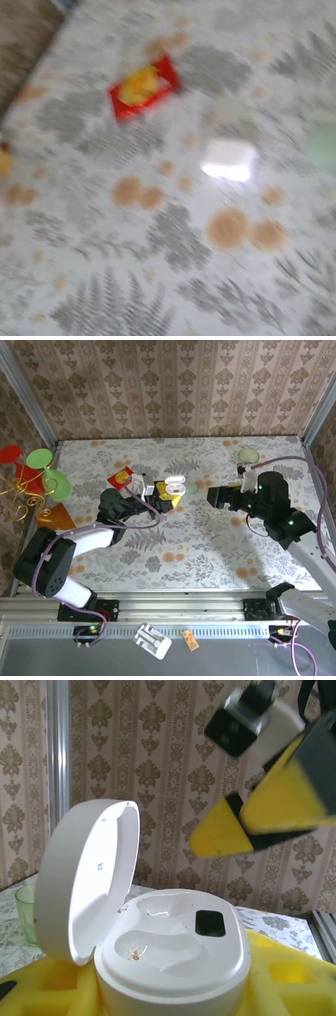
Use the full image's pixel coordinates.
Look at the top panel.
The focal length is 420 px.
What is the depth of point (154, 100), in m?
0.553
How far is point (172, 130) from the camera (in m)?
0.517
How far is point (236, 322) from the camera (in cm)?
35.6
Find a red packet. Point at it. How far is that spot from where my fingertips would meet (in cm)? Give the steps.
Where the fingertips would meet: pixel (171, 305), depth ≈ 9.3 cm
Red packet: pixel (145, 88), depth ≈ 56.1 cm
Ahead = object depth - fingertip depth = 56.1 - 9.3 = 46.8 cm
Right of the fingertips ≈ -2.9 cm
Down from the fingertips ≈ -11.3 cm
Straight-line distance = √(ahead² + right² + down²) = √(46.8² + (-2.9)² + (-11.3)²) = 48.2 cm
